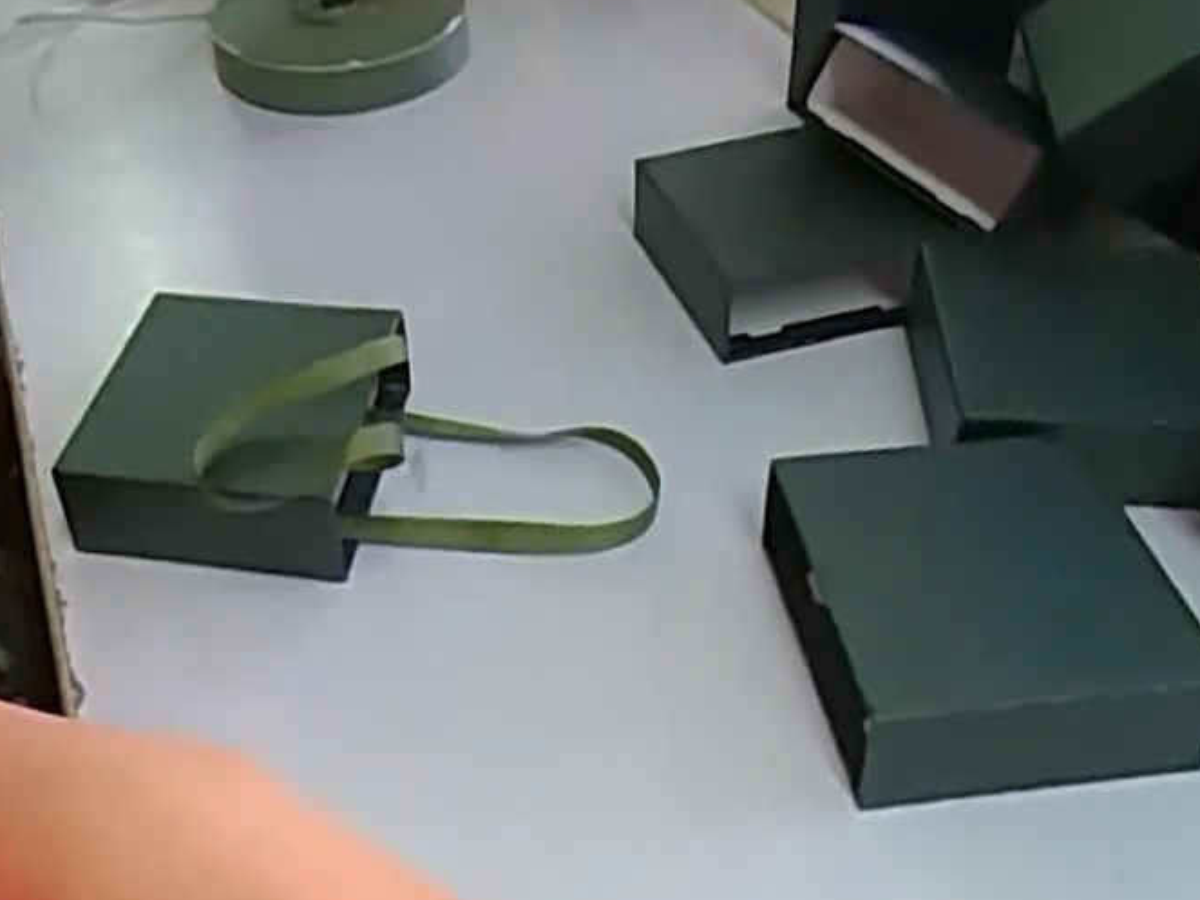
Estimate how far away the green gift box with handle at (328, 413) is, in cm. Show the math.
Endpoints: (68, 436), (659, 482)
True size ~ 18.6 cm
Size in pixels = sqrt((659 - 68)**2 + (482 - 436)**2) = 593 px
Focal length ~ 1420 px
Depth = focal length * true size / size in pixels = 1420 * 18.6 / 593 = 44.5 cm
